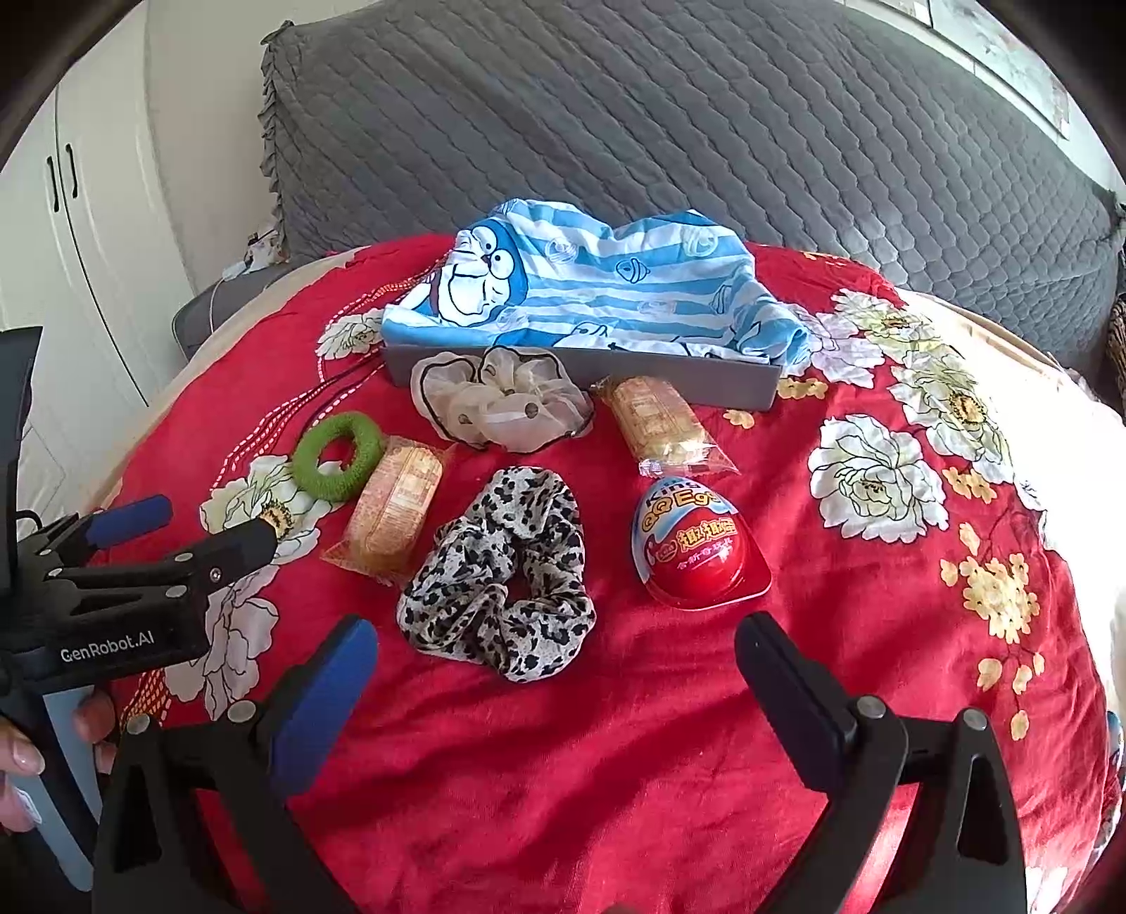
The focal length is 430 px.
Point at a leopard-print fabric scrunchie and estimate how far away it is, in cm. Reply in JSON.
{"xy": [455, 610], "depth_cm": 16.3}
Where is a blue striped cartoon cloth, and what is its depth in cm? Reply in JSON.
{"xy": [537, 274], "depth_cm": 43.7}
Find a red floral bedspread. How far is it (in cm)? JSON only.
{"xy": [635, 779], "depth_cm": 13.5}
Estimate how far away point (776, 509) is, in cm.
21.2
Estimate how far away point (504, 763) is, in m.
0.142
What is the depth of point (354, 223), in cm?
63.8
